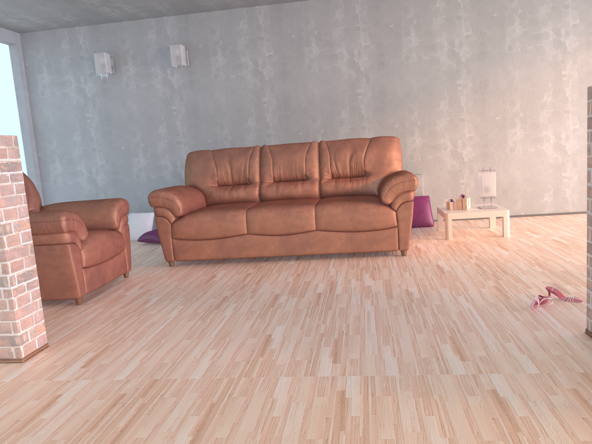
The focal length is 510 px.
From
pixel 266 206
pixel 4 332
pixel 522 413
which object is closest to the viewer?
pixel 522 413

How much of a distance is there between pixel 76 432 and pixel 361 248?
8.82ft

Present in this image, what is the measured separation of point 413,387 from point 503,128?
14.1 feet

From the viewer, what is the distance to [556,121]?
536 centimetres

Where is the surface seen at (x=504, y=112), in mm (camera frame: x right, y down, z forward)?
(2201, -1157, 5413)

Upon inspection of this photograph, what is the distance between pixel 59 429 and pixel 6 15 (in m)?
4.95

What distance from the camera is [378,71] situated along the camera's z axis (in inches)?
217

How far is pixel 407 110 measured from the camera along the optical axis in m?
5.54

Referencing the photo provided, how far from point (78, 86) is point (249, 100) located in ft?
6.67

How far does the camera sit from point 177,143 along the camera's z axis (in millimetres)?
5906

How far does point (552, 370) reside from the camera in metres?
1.93

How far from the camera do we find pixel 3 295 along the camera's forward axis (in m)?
2.37

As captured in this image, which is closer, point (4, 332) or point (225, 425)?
point (225, 425)

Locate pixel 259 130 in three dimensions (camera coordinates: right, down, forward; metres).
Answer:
(-0.41, -1.03, 5.77)

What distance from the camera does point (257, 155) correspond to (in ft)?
15.9

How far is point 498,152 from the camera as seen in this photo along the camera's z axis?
216 inches

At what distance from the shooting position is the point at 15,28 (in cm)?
571

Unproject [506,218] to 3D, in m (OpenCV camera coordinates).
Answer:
(1.84, -0.03, 4.48)

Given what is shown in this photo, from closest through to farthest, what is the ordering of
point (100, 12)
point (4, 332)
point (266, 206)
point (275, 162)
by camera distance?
point (4, 332)
point (266, 206)
point (275, 162)
point (100, 12)

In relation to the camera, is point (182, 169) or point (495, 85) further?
point (182, 169)

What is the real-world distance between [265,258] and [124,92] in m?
2.93

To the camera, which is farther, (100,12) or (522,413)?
(100,12)

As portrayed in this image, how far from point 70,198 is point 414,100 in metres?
4.17
